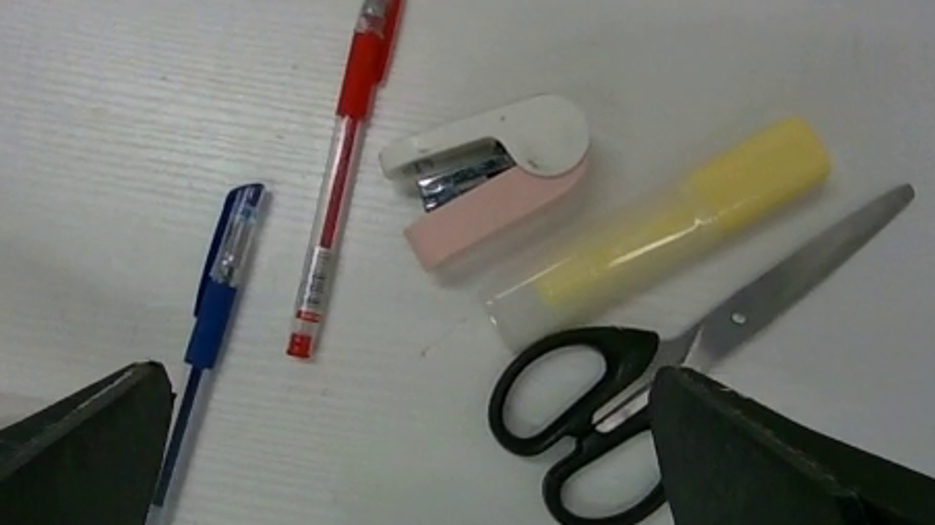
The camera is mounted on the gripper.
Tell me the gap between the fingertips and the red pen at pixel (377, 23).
17 cm
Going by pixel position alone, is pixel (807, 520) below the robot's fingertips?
yes
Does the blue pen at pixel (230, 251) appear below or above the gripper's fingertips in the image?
above
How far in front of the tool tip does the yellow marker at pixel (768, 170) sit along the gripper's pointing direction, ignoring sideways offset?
11 cm
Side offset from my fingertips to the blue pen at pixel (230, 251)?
left 6 cm
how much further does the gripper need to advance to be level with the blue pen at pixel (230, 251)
10 cm
